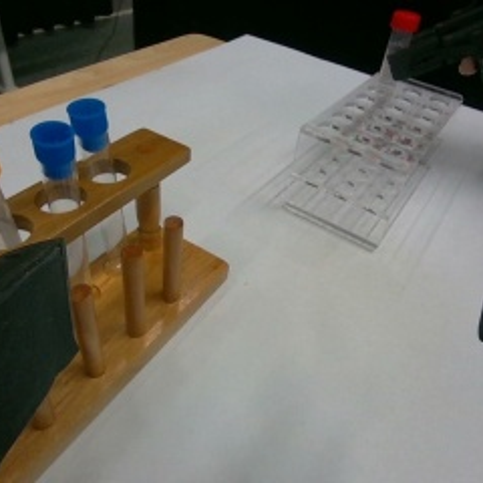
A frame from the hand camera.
Prompt: In relation to the wooden tube rack at <147, 155>, is the blue cap at <53, 137> right or left in the image?
Response: left

Prompt: In the wrist camera's frame, what's the left/right, up/down and forward/back translation from the blue cap at <53, 137> to the red cap at <405, 21>?
Response: 207 mm to the right, 137 mm up and 179 mm forward

Prompt: Would carrying the wooden tube rack at <147, 155> to the red cap at <405, 21> move it farther from the camera or closer to the camera?
Response: farther

Prompt: Is the blue cap at <53, 137> narrow enough to fit in the gripper, which opens to 31 mm?
Response: yes

Prompt: If the robot picked up the wooden tube rack at <147, 155> and carried it over to the red cap at <405, 21>, would it move up or down in the image?
Response: up

